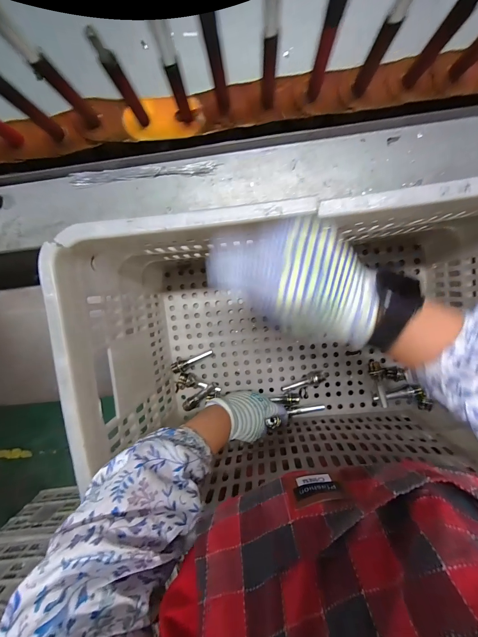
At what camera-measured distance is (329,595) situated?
157mm

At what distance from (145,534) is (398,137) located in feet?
1.668

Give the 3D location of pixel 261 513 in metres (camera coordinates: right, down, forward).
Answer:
(0.016, 0.143, 0.207)

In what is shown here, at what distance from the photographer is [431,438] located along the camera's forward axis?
0.435 meters

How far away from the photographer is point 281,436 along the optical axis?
466 mm

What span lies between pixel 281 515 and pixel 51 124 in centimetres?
46.3

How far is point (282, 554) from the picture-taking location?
174mm

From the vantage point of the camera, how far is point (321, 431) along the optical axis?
467 mm

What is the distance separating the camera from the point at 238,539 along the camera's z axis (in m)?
0.196

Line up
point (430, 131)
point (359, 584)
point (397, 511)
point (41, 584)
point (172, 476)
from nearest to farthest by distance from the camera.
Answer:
point (359, 584) < point (397, 511) < point (41, 584) < point (172, 476) < point (430, 131)

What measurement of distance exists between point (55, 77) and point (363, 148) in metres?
0.339

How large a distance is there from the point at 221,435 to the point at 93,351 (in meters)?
0.193

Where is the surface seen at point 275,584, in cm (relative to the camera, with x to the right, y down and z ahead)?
(2.1, 15.4, 16.4)

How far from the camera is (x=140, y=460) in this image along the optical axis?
0.942ft

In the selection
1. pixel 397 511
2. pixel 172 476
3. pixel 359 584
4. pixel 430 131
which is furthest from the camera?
pixel 430 131

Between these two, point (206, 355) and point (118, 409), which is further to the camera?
point (206, 355)

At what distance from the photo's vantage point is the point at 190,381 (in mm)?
535

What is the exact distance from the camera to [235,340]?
55.6 centimetres

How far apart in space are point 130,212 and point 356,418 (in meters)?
0.509

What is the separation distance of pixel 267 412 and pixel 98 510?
25.5 centimetres

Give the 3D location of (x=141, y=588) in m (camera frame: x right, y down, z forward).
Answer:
(-0.075, 0.208, 0.217)

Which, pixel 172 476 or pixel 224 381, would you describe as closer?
pixel 172 476

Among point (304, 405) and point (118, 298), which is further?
point (304, 405)
